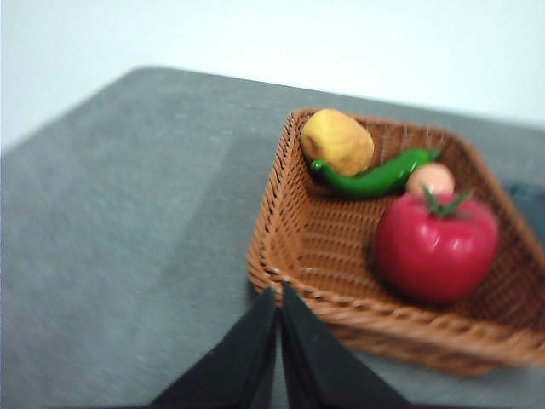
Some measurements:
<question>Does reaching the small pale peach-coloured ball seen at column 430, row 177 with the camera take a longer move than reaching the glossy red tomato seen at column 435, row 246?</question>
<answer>Yes</answer>
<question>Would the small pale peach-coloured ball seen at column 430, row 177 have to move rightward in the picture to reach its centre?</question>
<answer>No</answer>
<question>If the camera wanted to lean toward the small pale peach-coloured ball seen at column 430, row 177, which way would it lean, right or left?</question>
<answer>Right</answer>
